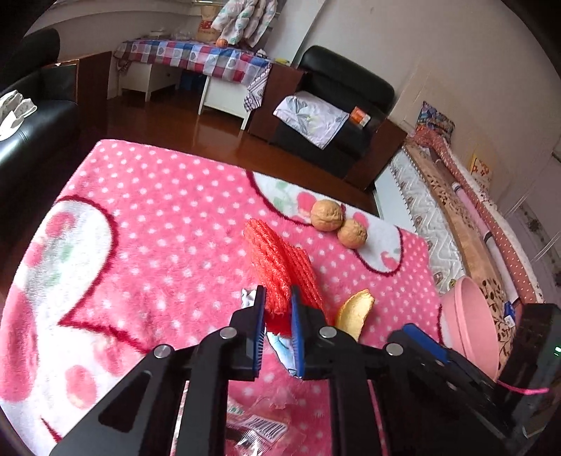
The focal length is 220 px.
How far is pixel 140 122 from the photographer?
3.478 feet

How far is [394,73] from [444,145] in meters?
0.82

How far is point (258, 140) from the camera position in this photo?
135.2cm

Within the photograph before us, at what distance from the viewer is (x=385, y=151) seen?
3.861 feet

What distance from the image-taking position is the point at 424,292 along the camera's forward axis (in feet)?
0.84

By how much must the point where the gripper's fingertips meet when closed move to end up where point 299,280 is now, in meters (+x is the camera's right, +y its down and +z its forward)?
(0.015, -0.006, 0.017)

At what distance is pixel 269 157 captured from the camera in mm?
1267

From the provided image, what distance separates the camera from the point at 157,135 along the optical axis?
1048mm

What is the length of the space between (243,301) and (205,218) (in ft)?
0.28

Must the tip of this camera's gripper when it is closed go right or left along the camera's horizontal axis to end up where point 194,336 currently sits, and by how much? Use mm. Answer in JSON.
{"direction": "left", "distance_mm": 59}

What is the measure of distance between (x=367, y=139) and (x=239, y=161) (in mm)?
803

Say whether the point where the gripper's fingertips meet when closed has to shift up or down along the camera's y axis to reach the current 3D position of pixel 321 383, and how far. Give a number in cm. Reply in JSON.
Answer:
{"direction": "down", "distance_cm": 8.2}

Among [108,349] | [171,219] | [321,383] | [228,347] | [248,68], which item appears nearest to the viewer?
[228,347]

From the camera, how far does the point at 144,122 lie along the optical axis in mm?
1074

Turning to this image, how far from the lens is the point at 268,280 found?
131mm

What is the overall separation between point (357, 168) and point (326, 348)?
142.9 centimetres

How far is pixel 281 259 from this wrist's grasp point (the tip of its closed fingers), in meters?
0.02

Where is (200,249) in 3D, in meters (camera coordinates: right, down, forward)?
(-0.066, 0.010, 0.174)

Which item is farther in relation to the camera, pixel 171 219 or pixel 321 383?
pixel 171 219

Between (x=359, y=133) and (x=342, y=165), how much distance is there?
243mm

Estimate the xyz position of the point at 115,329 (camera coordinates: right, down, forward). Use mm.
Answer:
(-113, 63, 108)

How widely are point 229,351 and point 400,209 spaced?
3.774 ft

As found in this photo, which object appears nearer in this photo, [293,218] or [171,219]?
[171,219]

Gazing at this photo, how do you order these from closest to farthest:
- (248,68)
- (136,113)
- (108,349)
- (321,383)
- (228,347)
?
(228,347)
(108,349)
(321,383)
(248,68)
(136,113)

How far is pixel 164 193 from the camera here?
0.621 feet

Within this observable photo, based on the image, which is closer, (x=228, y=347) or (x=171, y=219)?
(x=228, y=347)

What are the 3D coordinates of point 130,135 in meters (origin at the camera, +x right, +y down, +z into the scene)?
(-0.887, -0.610, 0.959)
